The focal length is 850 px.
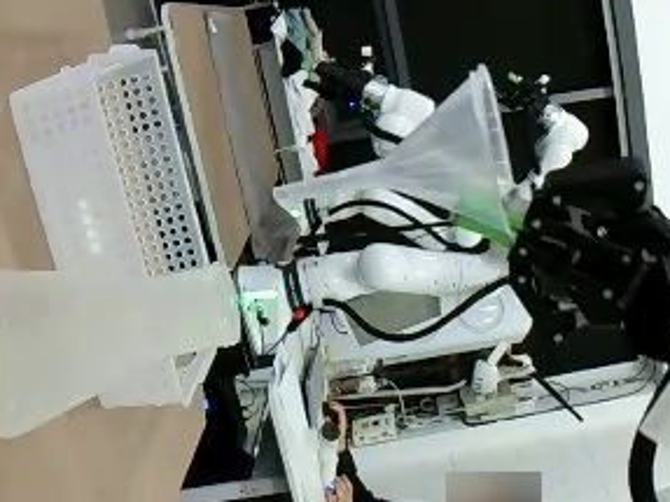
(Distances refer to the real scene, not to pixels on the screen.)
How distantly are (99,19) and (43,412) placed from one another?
530 mm

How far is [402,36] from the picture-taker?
177.12 inches

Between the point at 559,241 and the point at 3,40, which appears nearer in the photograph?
the point at 559,241

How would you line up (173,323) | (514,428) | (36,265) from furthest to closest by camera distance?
(514,428)
(36,265)
(173,323)

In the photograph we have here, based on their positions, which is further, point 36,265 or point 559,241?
point 36,265

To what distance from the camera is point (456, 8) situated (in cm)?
444.3

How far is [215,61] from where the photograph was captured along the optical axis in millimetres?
2148

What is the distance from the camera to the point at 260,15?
385.6cm

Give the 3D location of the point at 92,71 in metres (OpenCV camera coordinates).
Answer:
(-0.179, -0.135, 0.600)

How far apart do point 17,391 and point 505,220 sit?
0.967ft

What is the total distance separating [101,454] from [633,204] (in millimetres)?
447

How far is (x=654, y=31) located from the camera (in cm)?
419.9

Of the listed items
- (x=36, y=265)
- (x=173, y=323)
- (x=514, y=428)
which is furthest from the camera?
(x=514, y=428)

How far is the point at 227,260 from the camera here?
1.890 meters

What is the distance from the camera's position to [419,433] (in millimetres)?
4964

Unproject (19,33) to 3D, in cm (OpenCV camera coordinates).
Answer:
(-25.8, -18.3, 65.1)

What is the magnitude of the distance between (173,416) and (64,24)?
1.342ft

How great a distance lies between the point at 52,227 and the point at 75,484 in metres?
0.197

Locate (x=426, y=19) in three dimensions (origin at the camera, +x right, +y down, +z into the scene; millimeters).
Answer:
(479, -1264, 4472)

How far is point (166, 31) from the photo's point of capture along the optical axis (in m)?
1.715

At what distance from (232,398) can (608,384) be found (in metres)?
2.926

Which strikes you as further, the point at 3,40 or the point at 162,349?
the point at 3,40

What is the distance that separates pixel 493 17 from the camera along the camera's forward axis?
4.456 meters
